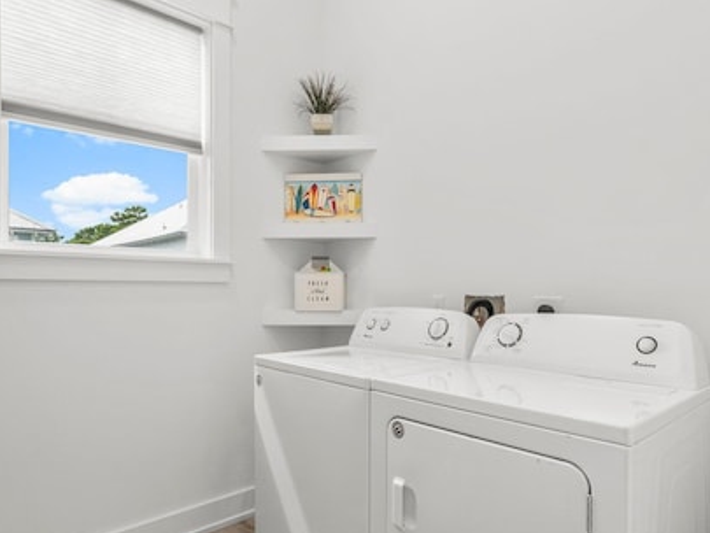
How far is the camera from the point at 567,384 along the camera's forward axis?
1376 mm

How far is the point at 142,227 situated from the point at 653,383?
1.85 m

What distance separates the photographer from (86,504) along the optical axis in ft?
6.09

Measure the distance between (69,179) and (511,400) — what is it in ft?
5.68

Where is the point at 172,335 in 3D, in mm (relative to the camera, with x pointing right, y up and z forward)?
(-718, -276, 2093)

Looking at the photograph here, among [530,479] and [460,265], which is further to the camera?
[460,265]

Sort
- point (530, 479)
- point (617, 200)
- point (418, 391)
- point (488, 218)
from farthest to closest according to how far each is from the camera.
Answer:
point (488, 218) > point (617, 200) > point (418, 391) > point (530, 479)

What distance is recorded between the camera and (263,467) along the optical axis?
182cm

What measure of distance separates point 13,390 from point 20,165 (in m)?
0.76

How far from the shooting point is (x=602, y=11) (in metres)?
1.74

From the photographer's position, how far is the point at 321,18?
2.70 metres

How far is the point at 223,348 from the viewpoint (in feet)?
7.36

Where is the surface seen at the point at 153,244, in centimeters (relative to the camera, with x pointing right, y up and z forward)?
(-82, 8, 219)

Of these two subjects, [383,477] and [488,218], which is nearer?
[383,477]

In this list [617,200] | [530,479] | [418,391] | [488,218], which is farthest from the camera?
[488,218]

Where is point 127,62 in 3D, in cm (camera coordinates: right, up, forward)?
(-87, 77, 209)

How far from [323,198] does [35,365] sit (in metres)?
1.32

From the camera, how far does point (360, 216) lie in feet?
8.02

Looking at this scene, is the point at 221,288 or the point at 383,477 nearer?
the point at 383,477

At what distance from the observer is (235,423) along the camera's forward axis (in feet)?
7.45

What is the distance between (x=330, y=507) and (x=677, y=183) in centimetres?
137

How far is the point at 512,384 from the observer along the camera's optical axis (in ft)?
4.49

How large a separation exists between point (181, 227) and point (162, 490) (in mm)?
1061
